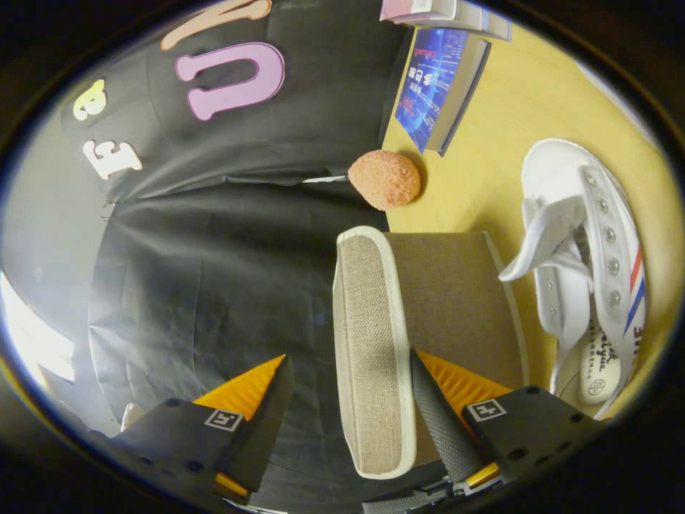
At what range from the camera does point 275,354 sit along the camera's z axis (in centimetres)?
55.8

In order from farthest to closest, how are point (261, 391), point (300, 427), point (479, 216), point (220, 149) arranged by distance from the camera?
point (220, 149) > point (300, 427) > point (479, 216) > point (261, 391)

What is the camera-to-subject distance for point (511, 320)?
0.578 ft

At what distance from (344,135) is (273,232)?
0.421 m

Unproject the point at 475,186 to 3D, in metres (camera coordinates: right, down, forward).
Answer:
(0.170, -0.106, 0.254)

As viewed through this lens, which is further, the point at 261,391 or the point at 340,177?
the point at 340,177

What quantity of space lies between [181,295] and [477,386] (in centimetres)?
80.2

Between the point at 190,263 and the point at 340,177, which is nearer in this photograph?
the point at 190,263

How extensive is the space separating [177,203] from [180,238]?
0.206 meters

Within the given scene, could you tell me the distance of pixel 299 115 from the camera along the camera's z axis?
575 mm

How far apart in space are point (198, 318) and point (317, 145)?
2.383 feet

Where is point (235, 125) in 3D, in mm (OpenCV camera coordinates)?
(-342, -481, 572)

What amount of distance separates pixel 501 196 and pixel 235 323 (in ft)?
2.232

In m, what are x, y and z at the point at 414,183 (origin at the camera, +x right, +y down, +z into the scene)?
(0.122, -0.145, 0.369)

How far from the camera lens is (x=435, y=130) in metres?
0.266

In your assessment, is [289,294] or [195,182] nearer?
[289,294]

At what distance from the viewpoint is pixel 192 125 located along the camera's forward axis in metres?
0.522

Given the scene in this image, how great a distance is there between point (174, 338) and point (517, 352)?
831 millimetres

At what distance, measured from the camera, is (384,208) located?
43.0 centimetres

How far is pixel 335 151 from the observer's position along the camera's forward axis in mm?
708

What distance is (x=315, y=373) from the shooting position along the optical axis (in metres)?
0.540

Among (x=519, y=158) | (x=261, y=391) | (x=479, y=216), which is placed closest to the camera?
(x=261, y=391)

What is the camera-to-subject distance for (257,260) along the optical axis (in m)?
0.671
